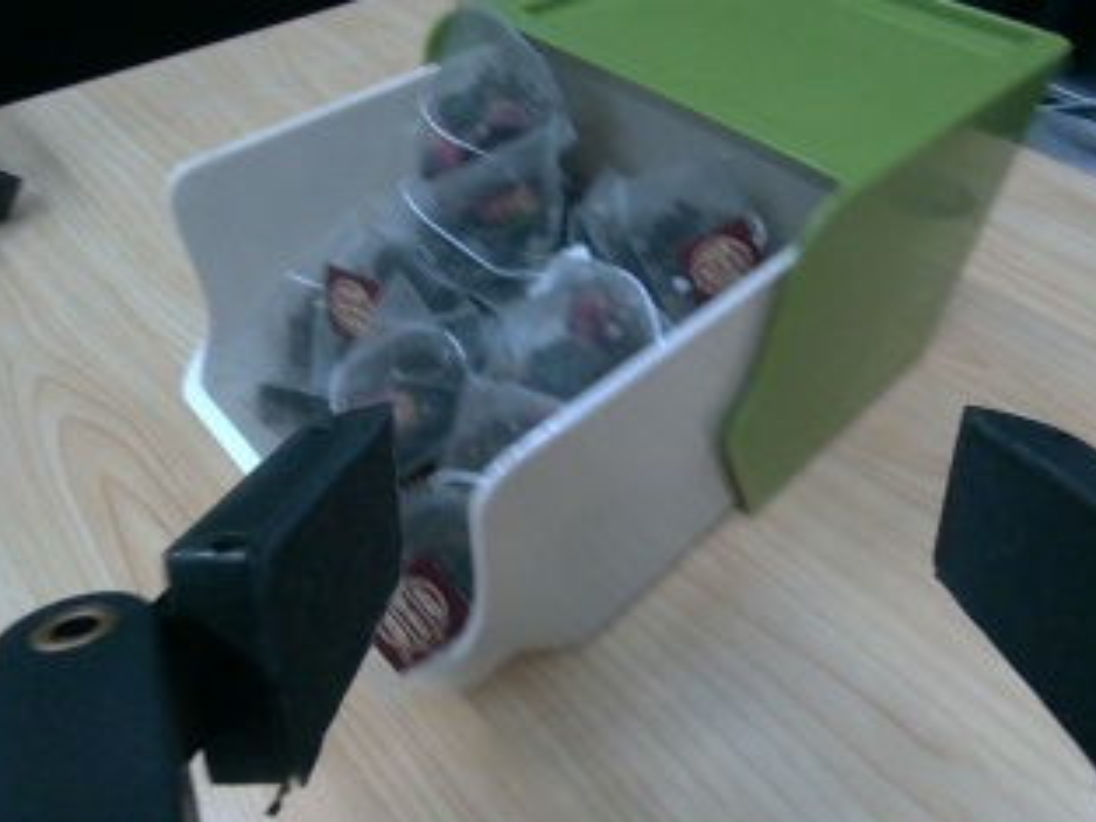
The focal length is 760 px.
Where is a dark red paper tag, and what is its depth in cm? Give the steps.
Pixel: (428, 613)
Endpoints: (382, 649), (449, 583)
Span in the image = sqrt((449 - 382)**2 + (649 - 583)**2) = 94 px
True span ~ 2.0 cm
Distance from the camera = focal length * true span / span in the image = 760 * 2.0 / 94 = 16.2 cm
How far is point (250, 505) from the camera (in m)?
0.072
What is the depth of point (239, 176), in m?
0.209
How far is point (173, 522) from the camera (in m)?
0.258
